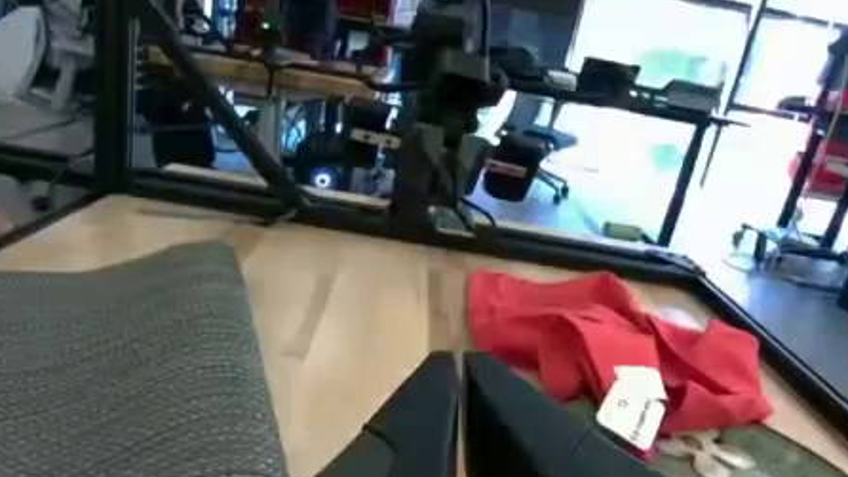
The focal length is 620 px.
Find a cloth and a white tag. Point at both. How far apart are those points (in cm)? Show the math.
Cloth: at (565, 329), depth ≈ 47.2 cm
White tag: at (634, 403), depth ≈ 40.9 cm
Offset across the image ≈ 5.4 cm
Depth offset = 47.2 - 40.9 = 6.3 cm
Straight-line distance = √(offset across the image² + depth offset²) = √(5.4² + 6.3²) = 8.3 cm
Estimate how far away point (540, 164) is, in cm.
64.9
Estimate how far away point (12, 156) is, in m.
0.70
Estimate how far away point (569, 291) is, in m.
0.61
